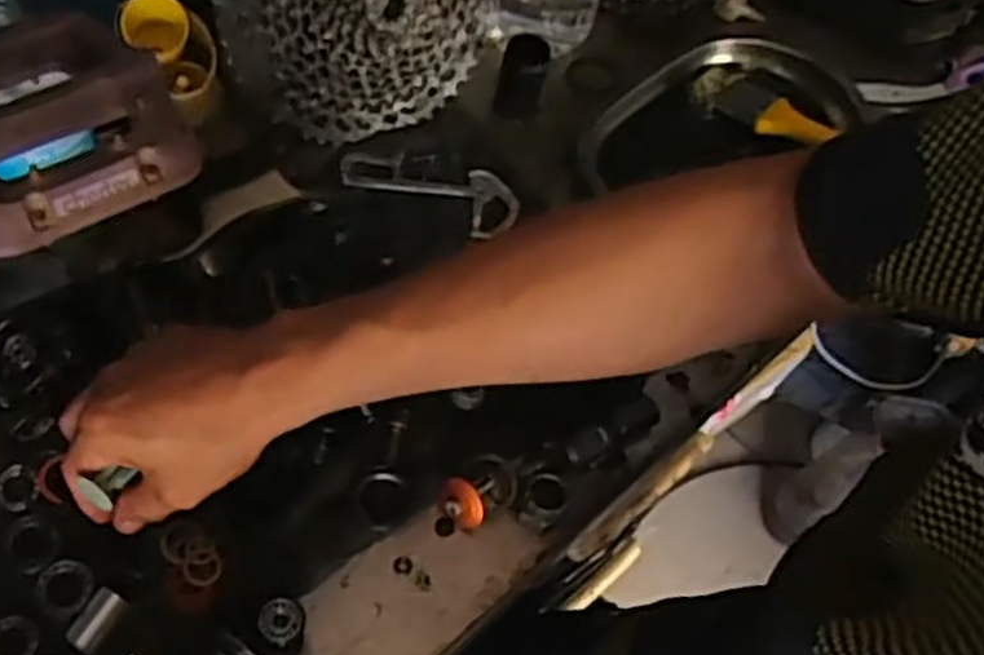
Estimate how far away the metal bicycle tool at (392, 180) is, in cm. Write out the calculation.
Edges: (348, 154), (515, 223)
Physical size across the view ≈ 12.6 cm
Size in pixels = √((515 - 348)² + (223 - 154)²) = 181 px
Focal length ≈ 960 px
Distance from the camera = focal length · physical size / size in pixels = 960 · 12.6 / 181 = 66.8 cm
